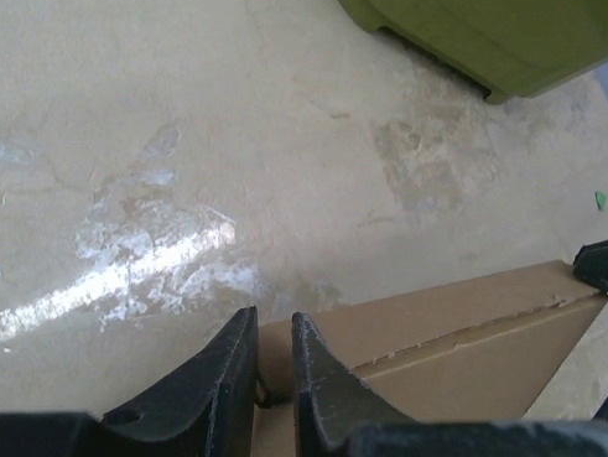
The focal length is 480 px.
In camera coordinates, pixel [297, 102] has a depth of 13 in.
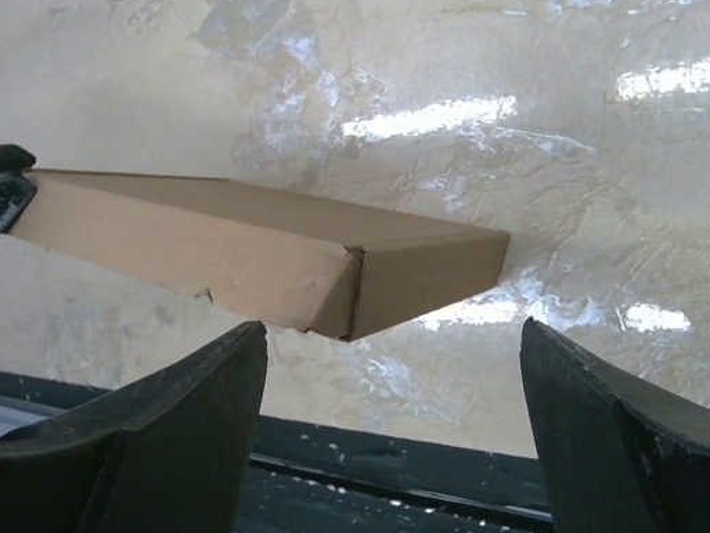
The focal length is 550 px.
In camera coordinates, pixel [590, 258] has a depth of 10 in.
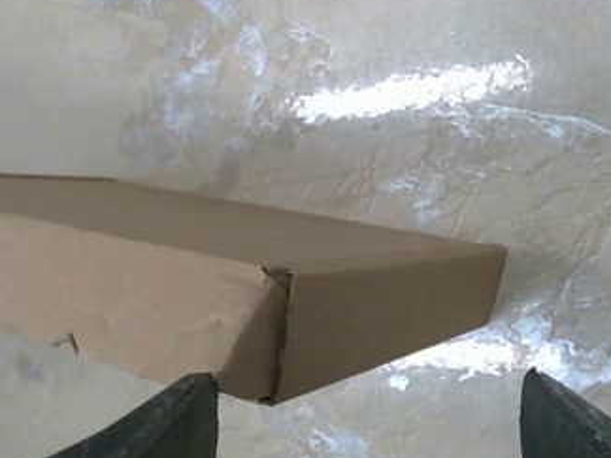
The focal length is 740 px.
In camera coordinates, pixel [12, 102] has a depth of 16 in.
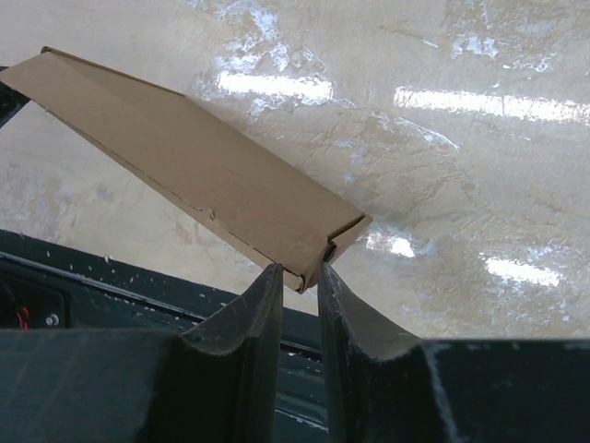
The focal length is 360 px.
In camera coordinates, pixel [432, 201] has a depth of 11 in.
